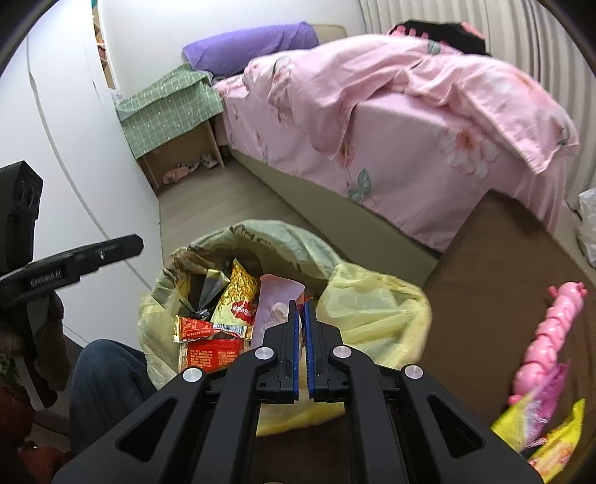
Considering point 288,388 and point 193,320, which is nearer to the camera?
point 288,388

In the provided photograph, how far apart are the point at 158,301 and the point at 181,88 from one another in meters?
1.501

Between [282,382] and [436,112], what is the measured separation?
42.5 centimetres

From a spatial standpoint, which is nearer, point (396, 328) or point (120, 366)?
point (396, 328)

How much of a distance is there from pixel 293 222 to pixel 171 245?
26.27 inches

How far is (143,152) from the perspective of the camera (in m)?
1.187

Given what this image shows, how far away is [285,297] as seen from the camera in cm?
15.1

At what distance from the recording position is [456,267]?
0.164 meters

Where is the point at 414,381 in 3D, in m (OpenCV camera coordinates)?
(0.038, 0.043, 0.060)

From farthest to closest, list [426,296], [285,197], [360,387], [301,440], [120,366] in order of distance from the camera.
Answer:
1. [285,197]
2. [120,366]
3. [426,296]
4. [301,440]
5. [360,387]

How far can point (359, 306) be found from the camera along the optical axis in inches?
6.44

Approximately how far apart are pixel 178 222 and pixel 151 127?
706mm

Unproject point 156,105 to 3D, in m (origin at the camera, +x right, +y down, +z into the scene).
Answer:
(-0.915, -0.943, 1.056)

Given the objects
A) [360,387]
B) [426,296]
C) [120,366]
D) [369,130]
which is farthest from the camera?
[369,130]

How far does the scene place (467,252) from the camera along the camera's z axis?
17.1 cm

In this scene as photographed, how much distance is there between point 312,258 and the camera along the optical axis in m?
0.231

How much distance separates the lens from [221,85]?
1145 mm

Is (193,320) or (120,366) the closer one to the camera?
(193,320)

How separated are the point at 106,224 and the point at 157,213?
33.50 inches

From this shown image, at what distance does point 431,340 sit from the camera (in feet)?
0.433

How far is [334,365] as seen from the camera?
0.075 meters

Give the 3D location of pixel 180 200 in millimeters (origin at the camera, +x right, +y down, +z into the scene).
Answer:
(-817, -350, 1429)

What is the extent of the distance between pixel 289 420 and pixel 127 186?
122.0 centimetres
